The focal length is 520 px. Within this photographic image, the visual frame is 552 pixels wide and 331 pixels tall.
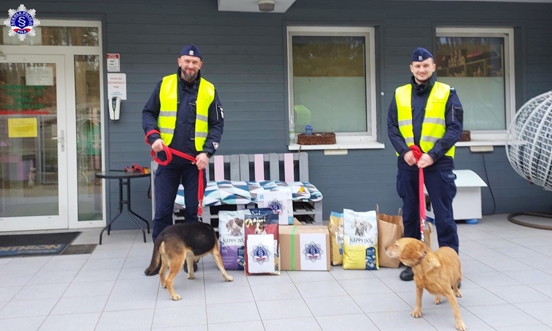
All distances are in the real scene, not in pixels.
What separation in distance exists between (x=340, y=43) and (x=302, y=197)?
7.34 feet

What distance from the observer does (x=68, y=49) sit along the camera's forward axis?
225 inches

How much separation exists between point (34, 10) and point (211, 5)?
72.1 inches

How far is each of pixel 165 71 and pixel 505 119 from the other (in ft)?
14.0

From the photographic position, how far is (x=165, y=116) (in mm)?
3854

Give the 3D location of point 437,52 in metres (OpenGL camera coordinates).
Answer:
(2.01, 1.41, -6.50)

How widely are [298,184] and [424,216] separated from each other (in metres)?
2.07

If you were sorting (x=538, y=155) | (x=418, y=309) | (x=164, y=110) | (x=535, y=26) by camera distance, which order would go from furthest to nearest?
1. (x=535, y=26)
2. (x=538, y=155)
3. (x=164, y=110)
4. (x=418, y=309)

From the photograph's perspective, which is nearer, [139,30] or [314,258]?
[314,258]

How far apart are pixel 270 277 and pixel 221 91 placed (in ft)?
8.64

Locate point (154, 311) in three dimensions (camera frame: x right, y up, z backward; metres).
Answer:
(-0.75, -0.91, -3.24)

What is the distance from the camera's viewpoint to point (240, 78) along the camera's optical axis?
590cm

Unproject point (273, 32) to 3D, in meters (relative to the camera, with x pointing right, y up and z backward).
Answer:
(-0.03, 1.51, -5.91)

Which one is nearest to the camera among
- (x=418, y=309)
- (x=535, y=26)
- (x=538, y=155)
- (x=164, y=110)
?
(x=418, y=309)

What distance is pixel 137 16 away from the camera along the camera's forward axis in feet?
18.6

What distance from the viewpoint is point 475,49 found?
6.60 m

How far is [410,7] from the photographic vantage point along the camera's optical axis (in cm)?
618

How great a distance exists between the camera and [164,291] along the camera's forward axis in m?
3.63

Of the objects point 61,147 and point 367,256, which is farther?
point 61,147

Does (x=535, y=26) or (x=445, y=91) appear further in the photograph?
(x=535, y=26)

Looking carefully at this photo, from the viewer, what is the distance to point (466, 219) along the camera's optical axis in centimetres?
588

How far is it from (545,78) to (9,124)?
20.8ft

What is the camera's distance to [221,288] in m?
3.70
